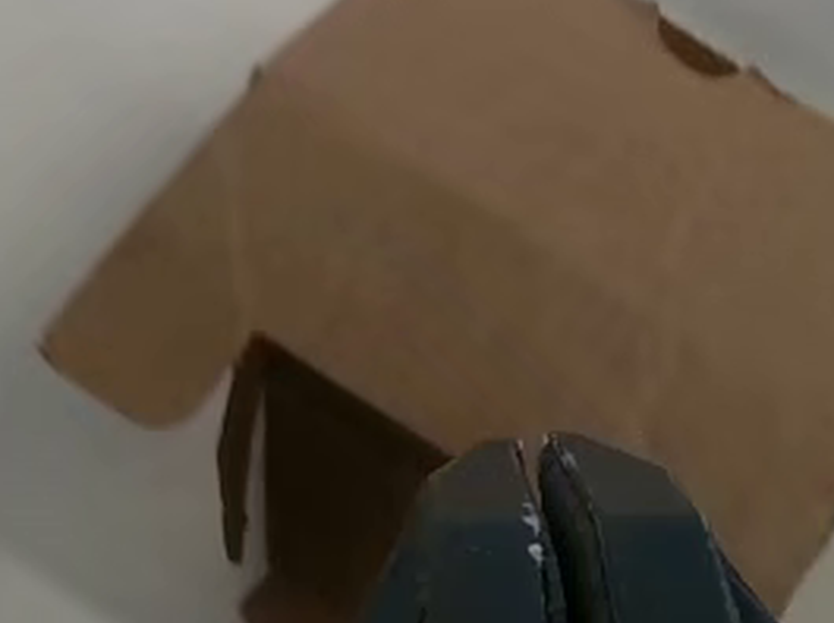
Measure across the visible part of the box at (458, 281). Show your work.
Actual size ≈ 9.5 cm
Endpoints: (218, 123), (833, 528)
Apparent size = √((833 - 218)² + (528 - 123)²) = 736 px
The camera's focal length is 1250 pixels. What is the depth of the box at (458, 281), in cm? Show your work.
Distance = focal length · actual size / apparent size = 1250 · 9.5 / 736 = 16.1 cm
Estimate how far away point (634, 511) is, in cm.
7.4
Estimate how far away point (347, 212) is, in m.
0.161
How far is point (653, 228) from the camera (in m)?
0.171
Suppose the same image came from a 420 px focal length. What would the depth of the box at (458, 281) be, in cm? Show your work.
Distance = focal length · actual size / apparent size = 420 · 9.5 / 736 = 5.4 cm
